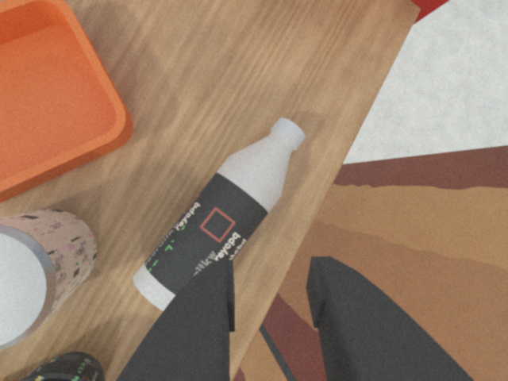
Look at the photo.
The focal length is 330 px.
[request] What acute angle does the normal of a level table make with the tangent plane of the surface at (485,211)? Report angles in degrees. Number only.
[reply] 0
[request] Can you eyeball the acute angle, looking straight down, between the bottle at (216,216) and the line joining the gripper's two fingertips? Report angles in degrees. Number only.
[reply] 50
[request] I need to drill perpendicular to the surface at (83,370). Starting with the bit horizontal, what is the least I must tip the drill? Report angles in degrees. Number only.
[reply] 8
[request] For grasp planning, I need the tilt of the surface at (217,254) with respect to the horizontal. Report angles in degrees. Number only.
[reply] 21
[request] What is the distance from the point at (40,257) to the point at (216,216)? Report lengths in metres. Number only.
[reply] 0.120
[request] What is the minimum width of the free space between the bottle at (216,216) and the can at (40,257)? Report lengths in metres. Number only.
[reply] 0.036
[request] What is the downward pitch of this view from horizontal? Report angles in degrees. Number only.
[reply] 77
